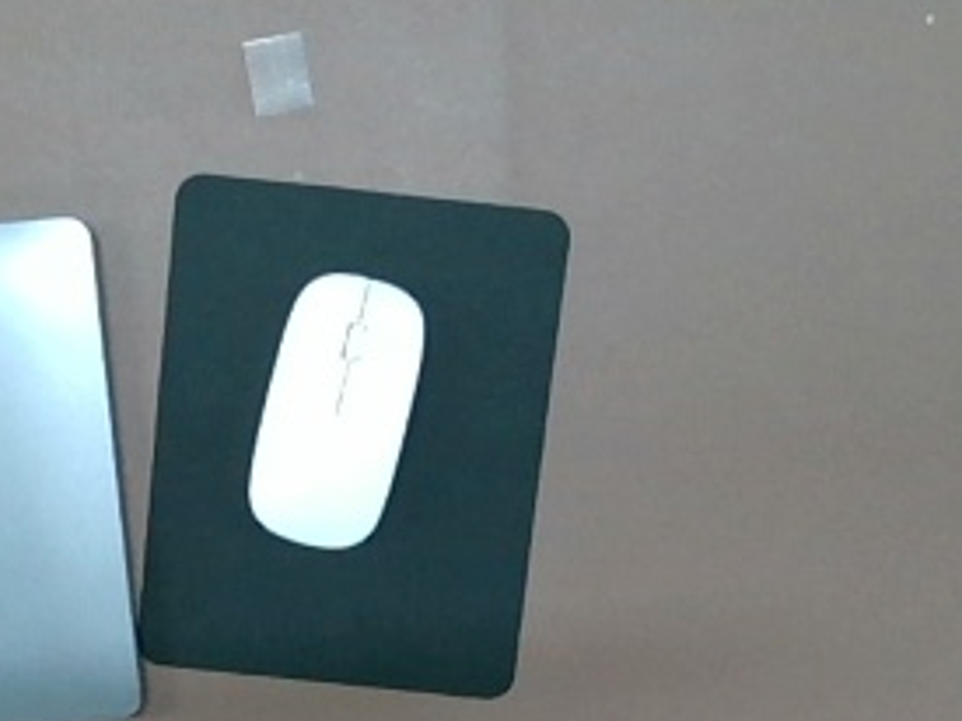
Would the white mouse make it through a 100 millimeters-wide passage? Yes or no? Answer: yes
